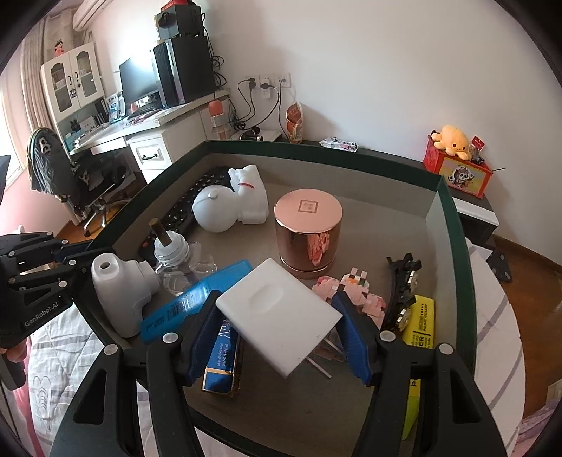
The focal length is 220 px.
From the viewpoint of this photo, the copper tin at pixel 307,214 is 13.7 cm away.
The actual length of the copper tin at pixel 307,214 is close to 6.6 cm.
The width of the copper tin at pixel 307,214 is 4.2 cm.
